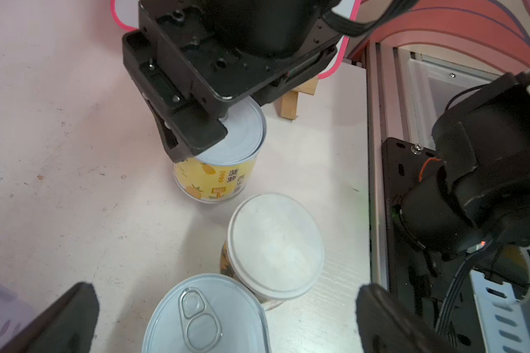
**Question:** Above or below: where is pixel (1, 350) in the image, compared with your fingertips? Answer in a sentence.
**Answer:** In the image, pixel (1, 350) is below the fingertips.

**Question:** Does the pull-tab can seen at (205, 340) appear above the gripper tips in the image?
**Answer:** No.

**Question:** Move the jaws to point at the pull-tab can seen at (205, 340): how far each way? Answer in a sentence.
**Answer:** Go 12 millimetres to the left and 77 millimetres down.

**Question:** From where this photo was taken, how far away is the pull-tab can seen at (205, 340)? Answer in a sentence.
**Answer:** The depth is 157 millimetres.

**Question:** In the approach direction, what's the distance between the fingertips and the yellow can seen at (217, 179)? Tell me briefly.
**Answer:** Looks like 111 millimetres.

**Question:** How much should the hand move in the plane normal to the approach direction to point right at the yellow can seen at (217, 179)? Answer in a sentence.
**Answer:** Aligning the claw with the yellow can seen at (217, 179) in the gripper frame takes 6 millimetres to the left and 28 millimetres down.

